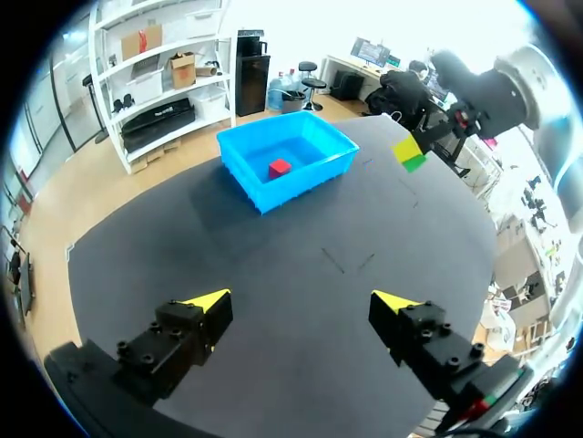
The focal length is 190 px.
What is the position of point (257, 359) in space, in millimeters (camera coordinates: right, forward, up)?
(-53, 190, -170)

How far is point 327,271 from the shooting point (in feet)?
0.908

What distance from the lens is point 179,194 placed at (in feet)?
1.008

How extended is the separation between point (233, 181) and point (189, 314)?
12.24 inches

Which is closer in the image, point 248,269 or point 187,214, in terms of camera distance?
point 248,269

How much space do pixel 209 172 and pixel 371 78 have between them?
2.963m

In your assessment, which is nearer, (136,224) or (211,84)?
(136,224)

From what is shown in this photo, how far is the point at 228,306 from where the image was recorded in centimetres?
10.3

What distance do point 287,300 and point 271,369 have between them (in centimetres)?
9.8

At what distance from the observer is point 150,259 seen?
0.234m

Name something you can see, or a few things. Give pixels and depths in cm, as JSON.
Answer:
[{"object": "blue plastic box", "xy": [314, 175], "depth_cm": 32.5}]

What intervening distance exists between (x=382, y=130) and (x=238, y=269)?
63.3 centimetres

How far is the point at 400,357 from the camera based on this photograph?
6.3cm

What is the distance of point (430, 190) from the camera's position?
0.449 metres

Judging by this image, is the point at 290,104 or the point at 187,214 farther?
the point at 290,104

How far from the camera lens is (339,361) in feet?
0.680

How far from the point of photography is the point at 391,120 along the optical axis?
66.8 centimetres

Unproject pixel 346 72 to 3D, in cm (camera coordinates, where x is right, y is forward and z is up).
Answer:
(66.0, 205.3, 214.3)
